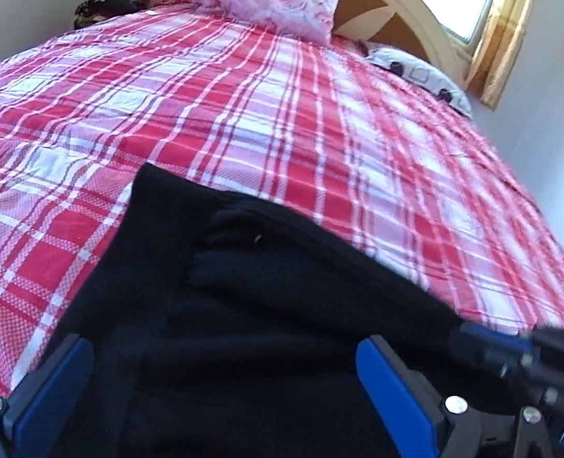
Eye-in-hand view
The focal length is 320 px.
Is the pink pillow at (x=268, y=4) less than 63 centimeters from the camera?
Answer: No.
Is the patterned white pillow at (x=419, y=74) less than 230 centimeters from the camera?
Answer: Yes.
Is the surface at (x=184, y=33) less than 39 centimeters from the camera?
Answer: No.
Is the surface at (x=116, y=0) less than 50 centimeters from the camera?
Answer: No.
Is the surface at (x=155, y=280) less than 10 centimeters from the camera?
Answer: No.
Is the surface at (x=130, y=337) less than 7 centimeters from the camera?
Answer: No.
